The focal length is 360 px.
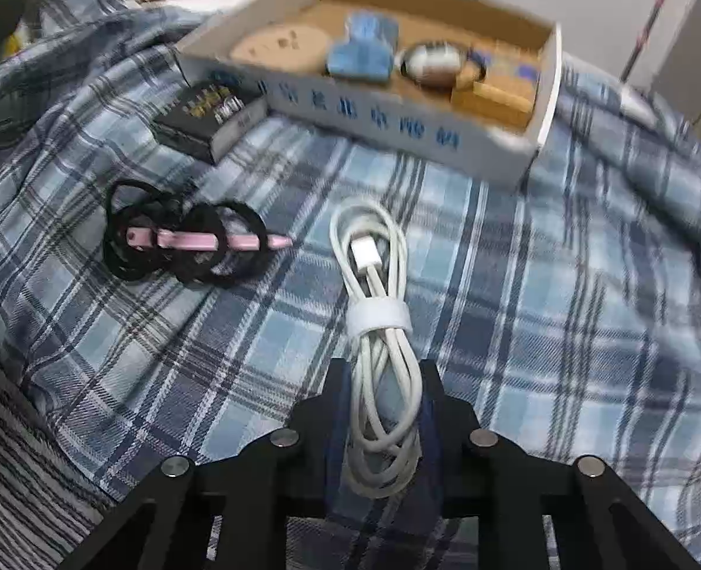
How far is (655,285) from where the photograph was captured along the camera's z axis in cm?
15.4

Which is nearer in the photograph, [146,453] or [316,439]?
[316,439]

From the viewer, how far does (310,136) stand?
0.651ft

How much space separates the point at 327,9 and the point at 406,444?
0.363 metres

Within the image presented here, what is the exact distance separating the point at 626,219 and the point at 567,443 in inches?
5.82

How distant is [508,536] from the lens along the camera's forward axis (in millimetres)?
48

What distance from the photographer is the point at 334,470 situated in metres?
0.077

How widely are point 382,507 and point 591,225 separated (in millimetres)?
185

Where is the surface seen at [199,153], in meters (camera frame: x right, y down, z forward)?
(-0.090, -0.076, 0.188)

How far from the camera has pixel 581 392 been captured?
0.134m

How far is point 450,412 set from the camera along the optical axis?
9.0cm

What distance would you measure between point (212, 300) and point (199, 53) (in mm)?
192

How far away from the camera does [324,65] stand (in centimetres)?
21.4

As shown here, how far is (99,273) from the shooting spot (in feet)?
0.527

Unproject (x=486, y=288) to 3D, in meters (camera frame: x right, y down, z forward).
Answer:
(0.062, 0.002, 0.157)

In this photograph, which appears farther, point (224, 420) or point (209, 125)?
point (209, 125)

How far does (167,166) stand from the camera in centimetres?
19.3

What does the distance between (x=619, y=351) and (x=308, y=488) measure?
0.152 m

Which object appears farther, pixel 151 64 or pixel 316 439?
pixel 151 64

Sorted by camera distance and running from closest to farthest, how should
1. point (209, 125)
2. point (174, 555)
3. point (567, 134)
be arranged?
1. point (174, 555)
2. point (209, 125)
3. point (567, 134)

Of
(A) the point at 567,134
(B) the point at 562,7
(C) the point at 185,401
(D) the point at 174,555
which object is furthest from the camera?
(B) the point at 562,7

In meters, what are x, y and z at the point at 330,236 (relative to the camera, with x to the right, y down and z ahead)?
(-0.010, -0.023, 0.167)

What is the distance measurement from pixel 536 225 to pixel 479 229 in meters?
0.031
